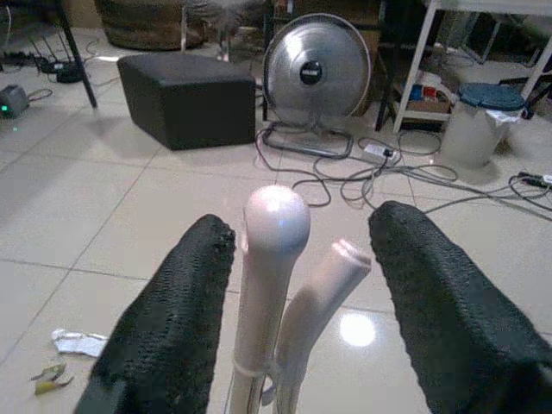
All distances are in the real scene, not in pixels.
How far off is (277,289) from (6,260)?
117.6cm

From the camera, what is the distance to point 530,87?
1405 mm

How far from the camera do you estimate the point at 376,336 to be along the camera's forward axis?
34.44 inches

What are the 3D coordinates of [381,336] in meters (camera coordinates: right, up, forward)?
(0.257, -0.326, 0.875)

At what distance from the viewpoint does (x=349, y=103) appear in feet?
4.457

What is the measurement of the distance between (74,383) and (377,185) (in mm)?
1098

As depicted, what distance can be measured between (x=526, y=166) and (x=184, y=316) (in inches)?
68.30

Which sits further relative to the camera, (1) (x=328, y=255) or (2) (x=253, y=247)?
(1) (x=328, y=255)

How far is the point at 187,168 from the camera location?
134.2 centimetres

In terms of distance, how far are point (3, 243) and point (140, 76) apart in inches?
28.71

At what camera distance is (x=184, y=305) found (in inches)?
2.53

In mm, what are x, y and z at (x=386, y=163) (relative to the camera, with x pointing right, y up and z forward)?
(437, 178, 1419)

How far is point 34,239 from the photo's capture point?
1.050 meters

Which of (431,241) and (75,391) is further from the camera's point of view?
(75,391)

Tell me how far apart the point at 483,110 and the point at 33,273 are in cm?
155.6

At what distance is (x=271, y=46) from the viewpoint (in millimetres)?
1363

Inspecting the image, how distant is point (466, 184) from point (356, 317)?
776 mm

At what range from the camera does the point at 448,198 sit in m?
1.277

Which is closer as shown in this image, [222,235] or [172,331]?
[172,331]

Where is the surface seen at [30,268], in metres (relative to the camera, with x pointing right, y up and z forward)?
(-0.697, -0.172, 0.971)

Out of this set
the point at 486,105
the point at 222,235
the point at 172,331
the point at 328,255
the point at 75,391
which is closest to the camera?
the point at 172,331

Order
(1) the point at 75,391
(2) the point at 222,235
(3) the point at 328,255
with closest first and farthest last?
(2) the point at 222,235
(3) the point at 328,255
(1) the point at 75,391

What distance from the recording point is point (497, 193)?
4.285ft
